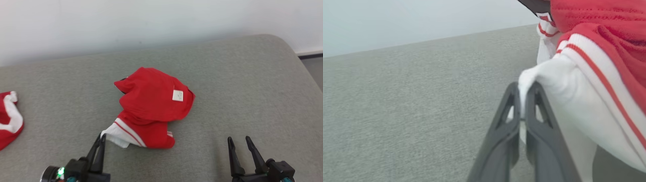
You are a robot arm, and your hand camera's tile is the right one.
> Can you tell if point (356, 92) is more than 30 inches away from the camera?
No
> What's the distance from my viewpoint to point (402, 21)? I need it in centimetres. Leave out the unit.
53.5
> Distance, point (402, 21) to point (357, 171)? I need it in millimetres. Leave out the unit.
397
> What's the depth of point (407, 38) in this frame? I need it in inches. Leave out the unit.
21.8
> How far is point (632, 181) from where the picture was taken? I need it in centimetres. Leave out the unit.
16.8
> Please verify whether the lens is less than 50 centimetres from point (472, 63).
Yes
